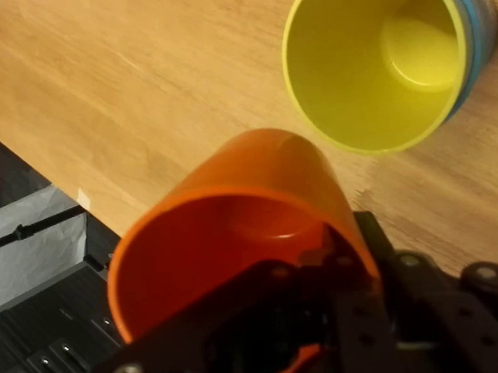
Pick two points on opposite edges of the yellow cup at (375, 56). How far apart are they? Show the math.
True size ≈ 8.1 cm
Opposite edges: (283, 56), (471, 56)
Apparent size = 471 - 283 = 188 px
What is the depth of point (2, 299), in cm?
172.2
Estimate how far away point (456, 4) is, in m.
0.168
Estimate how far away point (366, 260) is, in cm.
12.1
